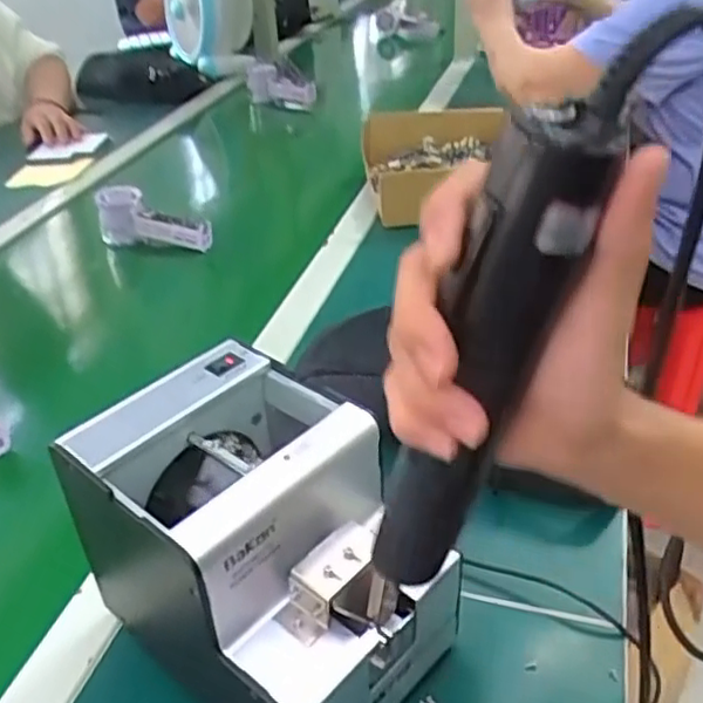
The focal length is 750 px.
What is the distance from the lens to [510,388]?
0.265 m

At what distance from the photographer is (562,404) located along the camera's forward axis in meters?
0.266

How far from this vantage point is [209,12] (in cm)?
164.8

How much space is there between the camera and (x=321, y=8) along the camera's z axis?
252.3cm

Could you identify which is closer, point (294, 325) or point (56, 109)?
point (294, 325)

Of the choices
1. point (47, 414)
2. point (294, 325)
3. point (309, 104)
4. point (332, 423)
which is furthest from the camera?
point (47, 414)

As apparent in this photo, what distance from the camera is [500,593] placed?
0.475 meters

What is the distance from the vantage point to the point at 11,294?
1.669 m

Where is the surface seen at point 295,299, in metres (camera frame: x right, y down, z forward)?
(-0.075, -0.070, 1.013)

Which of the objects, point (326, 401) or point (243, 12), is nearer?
point (326, 401)

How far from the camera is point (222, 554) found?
33.9cm

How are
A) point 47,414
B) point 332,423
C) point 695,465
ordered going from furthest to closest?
point 47,414 > point 332,423 > point 695,465

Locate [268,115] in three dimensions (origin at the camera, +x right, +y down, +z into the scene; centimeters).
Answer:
(-17.6, -50.4, 160.2)

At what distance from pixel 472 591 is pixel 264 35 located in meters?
1.769

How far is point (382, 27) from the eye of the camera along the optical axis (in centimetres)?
207.1

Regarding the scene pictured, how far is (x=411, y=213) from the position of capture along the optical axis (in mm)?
945

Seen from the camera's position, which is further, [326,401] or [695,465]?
[326,401]

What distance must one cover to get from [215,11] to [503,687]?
1.585 metres

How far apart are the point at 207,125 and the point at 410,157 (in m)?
0.883

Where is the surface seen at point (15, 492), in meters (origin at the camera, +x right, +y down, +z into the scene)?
(-0.288, 0.121, 0.645)

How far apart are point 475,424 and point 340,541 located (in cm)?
15.3

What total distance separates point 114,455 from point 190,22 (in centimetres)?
154.5

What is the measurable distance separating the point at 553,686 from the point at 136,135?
1740mm
